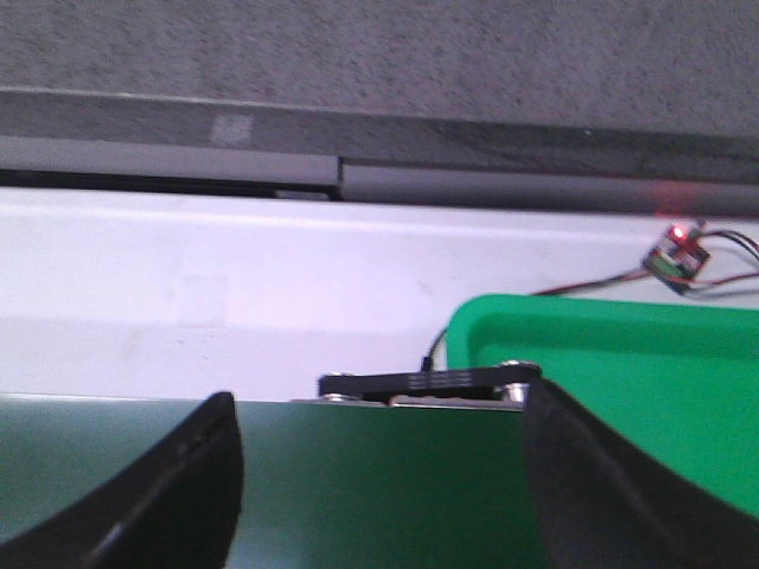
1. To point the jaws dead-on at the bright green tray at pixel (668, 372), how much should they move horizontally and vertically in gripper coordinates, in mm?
right: 182 millimeters, down: 122 millimeters
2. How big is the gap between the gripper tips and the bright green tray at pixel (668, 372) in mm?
320 millimeters
